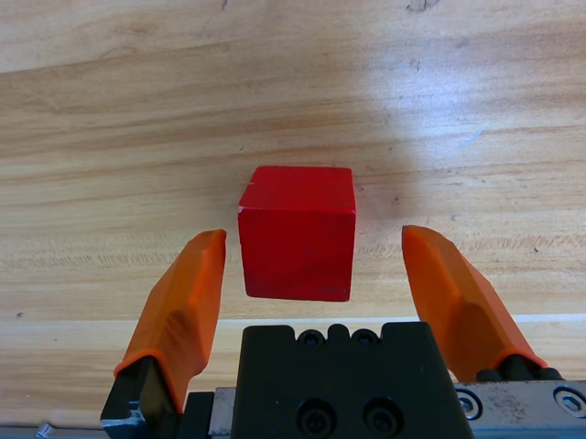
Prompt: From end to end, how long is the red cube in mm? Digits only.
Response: 52

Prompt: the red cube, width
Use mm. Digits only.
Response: 37

